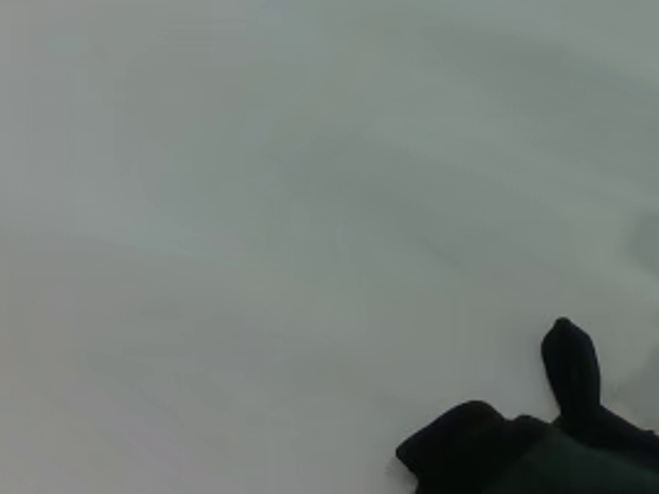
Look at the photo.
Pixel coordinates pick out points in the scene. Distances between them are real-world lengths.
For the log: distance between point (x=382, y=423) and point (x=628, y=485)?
~3.4 in.

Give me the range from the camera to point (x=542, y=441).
~16.6 in.

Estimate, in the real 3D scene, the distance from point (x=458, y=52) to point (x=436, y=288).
~8.2 in.

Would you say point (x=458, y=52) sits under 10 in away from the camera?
No.

